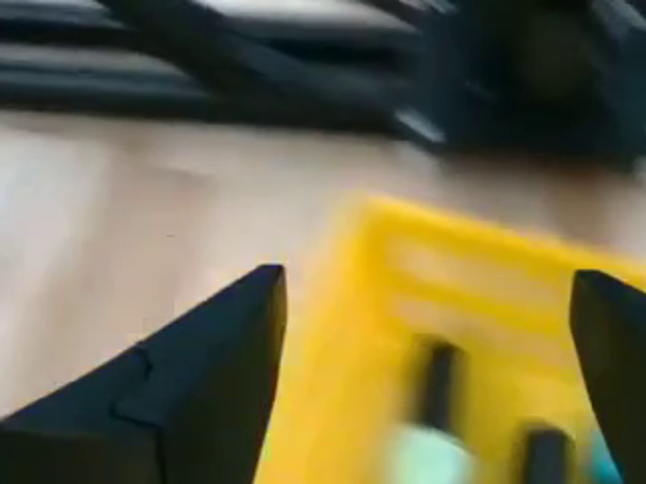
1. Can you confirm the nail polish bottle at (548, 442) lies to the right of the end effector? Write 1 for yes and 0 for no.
1
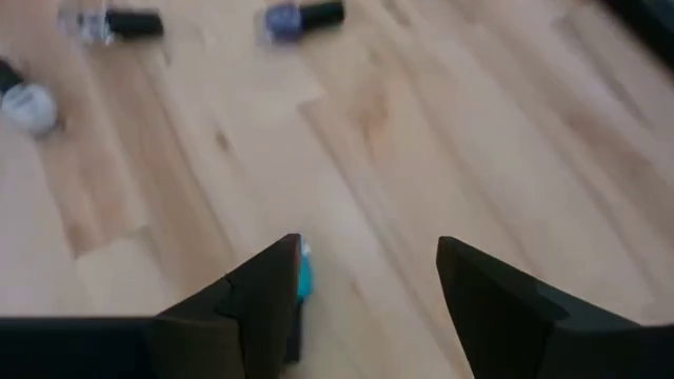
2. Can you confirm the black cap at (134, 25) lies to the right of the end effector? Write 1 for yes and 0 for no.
0
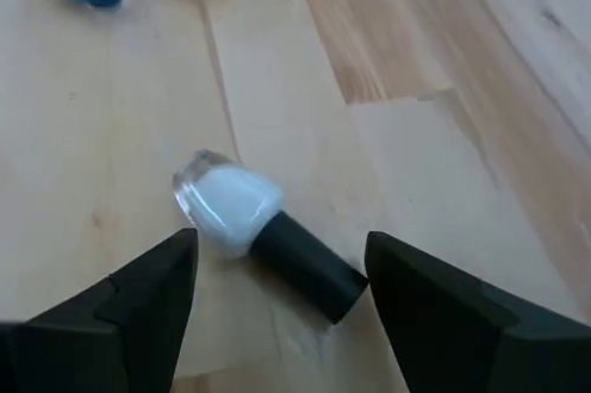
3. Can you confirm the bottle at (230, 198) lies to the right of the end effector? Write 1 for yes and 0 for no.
0
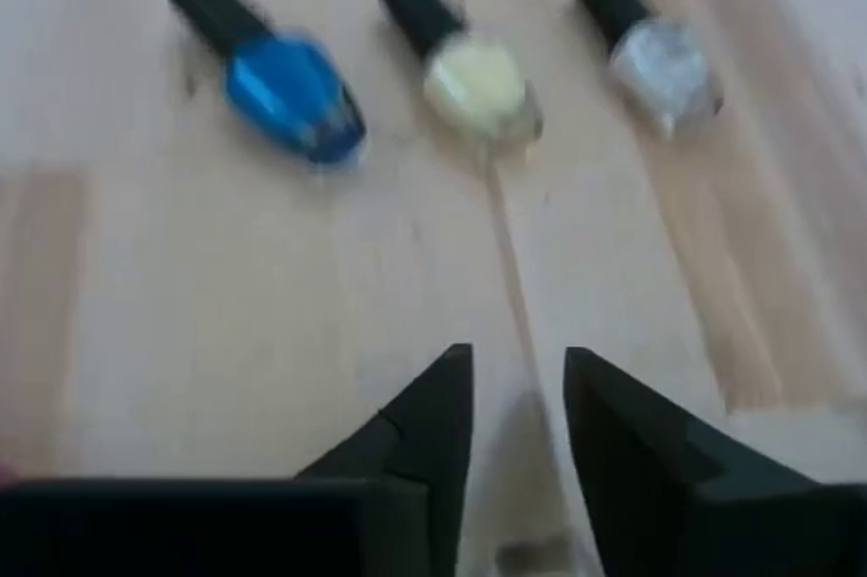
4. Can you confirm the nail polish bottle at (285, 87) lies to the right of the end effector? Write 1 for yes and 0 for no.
0
